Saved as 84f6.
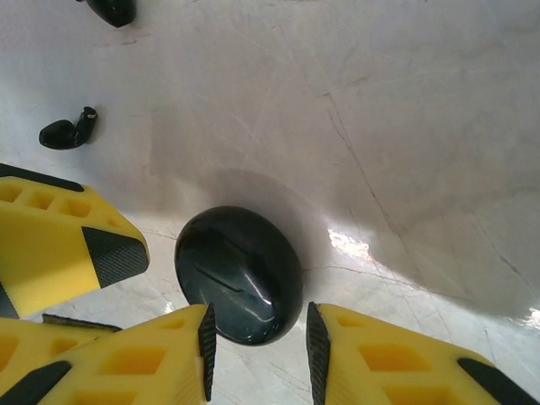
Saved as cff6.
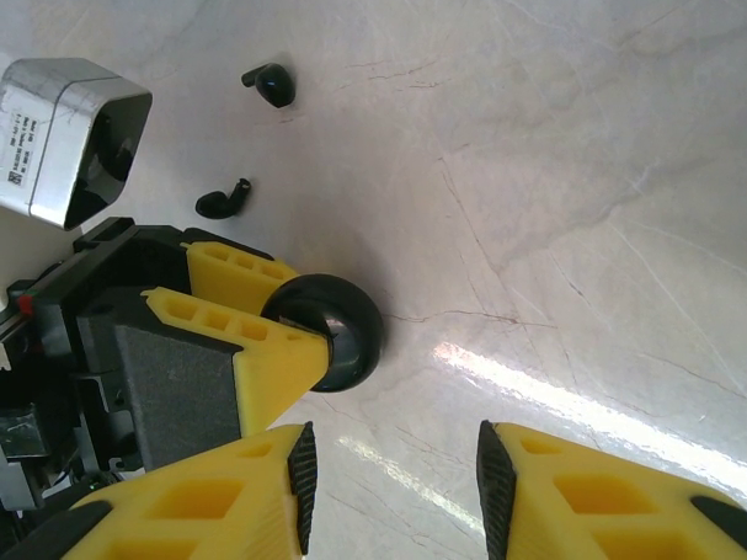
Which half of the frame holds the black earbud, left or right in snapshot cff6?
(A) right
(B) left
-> B
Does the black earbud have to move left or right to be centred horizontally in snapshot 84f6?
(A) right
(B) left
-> A
